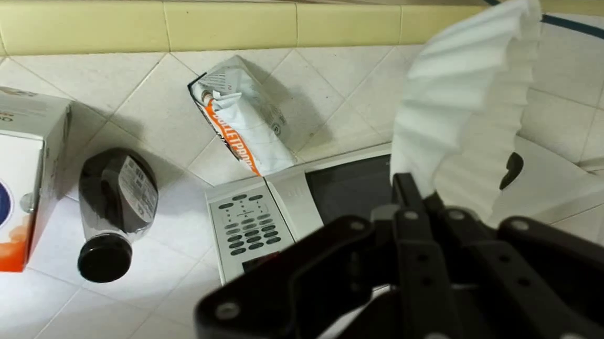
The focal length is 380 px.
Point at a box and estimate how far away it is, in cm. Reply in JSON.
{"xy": [31, 168], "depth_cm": 33.3}
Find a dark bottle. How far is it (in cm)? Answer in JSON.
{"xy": [118, 195], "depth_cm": 39.4}
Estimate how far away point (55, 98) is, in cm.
42.2
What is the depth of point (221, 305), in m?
0.09
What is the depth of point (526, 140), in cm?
62.0
